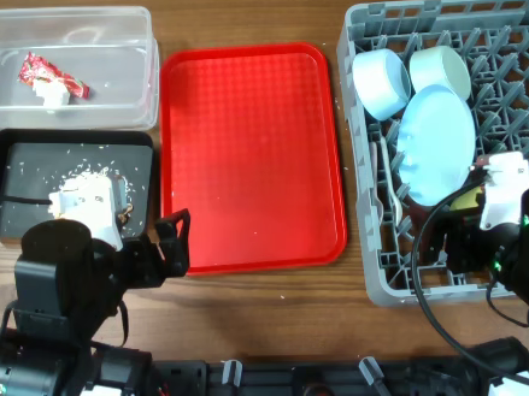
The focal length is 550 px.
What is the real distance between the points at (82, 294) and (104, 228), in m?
0.125
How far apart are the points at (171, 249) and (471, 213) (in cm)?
32.6
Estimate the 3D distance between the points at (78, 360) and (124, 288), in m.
0.113
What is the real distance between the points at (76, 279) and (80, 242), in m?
0.034
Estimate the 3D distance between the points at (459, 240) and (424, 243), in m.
0.039
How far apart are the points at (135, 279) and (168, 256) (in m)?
0.043
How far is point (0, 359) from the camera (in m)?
0.446
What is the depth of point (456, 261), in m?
0.595
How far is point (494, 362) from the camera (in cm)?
68.7
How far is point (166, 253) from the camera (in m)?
0.599
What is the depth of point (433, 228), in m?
0.593
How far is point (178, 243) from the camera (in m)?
0.596
